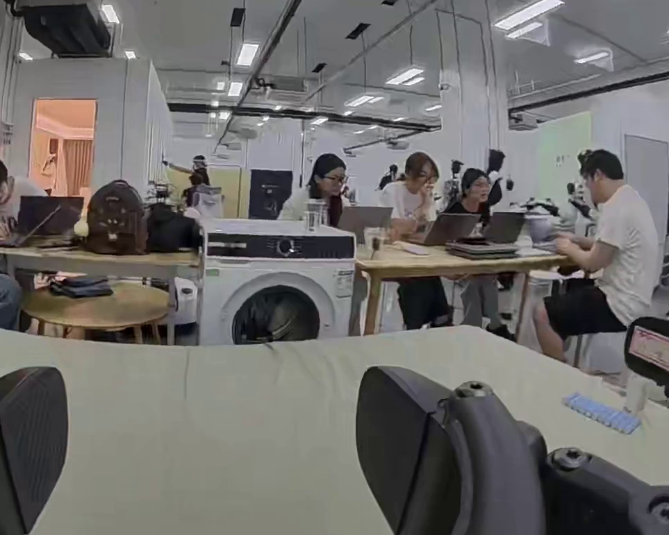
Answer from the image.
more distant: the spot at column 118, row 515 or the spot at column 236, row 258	the spot at column 236, row 258
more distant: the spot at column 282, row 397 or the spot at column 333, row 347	the spot at column 333, row 347
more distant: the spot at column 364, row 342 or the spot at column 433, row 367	the spot at column 364, row 342
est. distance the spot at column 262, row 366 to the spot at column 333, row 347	26.5 centimeters
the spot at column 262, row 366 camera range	99.3 centimeters
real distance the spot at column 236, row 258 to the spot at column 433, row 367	77.6 centimeters
